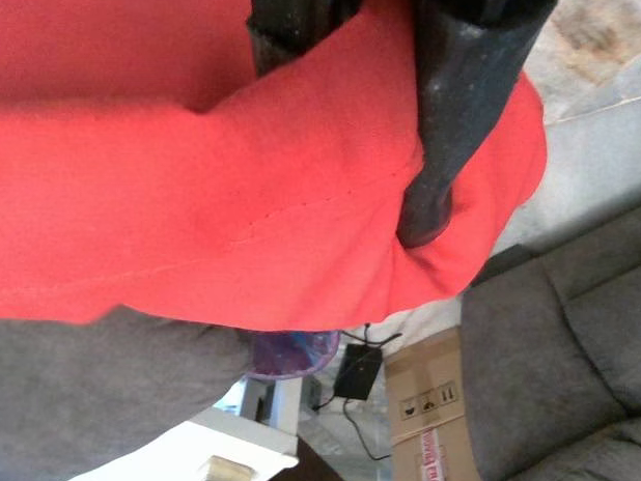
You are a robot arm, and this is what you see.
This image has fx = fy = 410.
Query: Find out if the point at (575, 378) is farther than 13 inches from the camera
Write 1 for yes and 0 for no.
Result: 1
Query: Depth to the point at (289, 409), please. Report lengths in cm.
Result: 91.5 centimetres
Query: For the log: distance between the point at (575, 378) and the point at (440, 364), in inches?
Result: 16.4 inches
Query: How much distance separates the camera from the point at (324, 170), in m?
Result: 0.056 metres
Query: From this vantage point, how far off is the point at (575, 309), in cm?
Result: 65.7 centimetres
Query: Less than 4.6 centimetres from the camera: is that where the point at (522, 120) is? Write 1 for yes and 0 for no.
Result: 0
